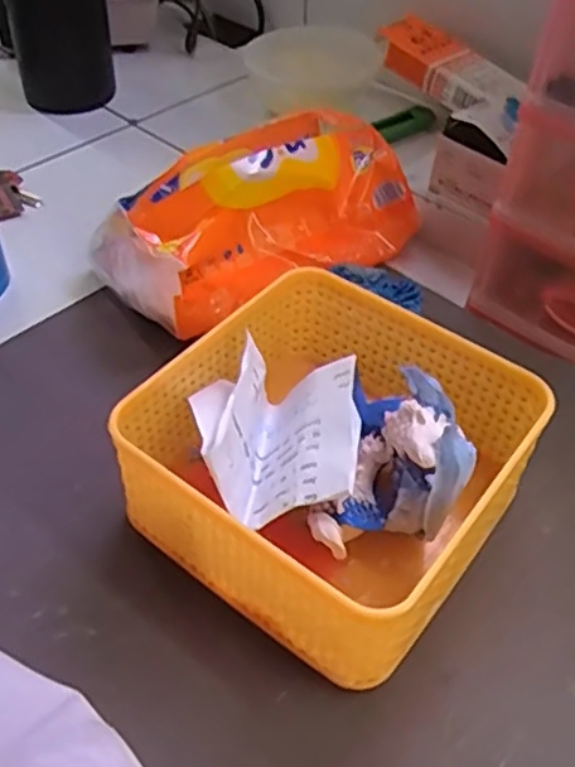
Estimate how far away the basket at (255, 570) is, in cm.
30.7
